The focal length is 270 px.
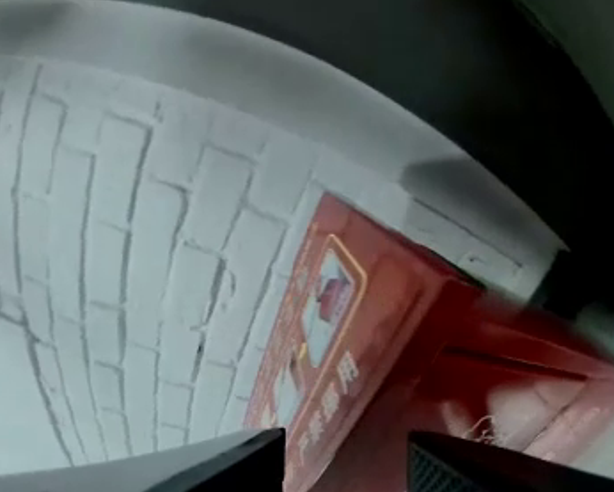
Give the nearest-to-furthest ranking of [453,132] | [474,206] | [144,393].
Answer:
[453,132]
[474,206]
[144,393]

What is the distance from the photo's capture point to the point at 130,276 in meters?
0.338

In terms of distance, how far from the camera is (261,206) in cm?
31.5

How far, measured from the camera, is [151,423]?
1.408 feet

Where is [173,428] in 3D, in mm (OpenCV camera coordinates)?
(-281, 343, 435)

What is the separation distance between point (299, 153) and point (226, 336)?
262 mm

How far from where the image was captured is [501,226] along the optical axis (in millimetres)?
318

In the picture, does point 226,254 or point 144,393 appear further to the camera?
point 144,393

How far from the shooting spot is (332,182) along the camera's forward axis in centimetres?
30.6

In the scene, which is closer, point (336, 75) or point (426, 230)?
point (336, 75)

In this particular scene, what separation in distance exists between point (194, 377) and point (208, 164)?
320 millimetres

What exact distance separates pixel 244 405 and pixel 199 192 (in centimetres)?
35.2

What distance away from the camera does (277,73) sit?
0.266 m

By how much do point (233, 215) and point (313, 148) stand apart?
0.384 feet

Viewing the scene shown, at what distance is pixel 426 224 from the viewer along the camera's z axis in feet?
1.048

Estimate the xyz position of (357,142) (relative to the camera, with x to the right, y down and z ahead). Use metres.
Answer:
(0.053, -0.115, 0.292)

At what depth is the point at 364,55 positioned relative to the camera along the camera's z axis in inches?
9.81

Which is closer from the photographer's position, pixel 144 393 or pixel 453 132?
pixel 453 132

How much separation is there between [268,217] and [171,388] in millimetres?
336

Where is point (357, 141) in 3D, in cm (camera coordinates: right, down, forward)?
(5.3, -11.6, 29.2)

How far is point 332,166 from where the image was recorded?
30.0cm

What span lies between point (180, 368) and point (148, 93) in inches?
14.77

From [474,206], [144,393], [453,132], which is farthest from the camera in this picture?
[144,393]
